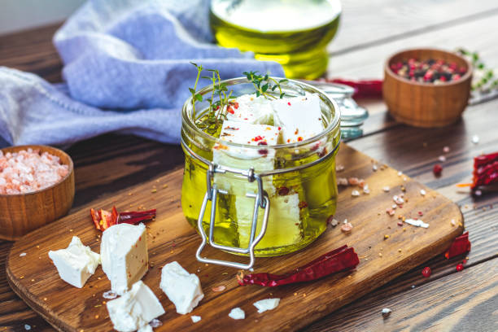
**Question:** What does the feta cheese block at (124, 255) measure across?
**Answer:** It's about 3.0 cm across.

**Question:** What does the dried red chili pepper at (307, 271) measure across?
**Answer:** It's about 1.1 cm across.

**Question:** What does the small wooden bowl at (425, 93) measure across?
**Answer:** It's about 7.2 cm across.

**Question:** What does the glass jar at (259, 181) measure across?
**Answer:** It's about 9.7 cm across.

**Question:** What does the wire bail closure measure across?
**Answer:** It's about 4.2 cm across.

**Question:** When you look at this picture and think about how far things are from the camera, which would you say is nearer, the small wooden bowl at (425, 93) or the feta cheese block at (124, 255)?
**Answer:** That's the feta cheese block.

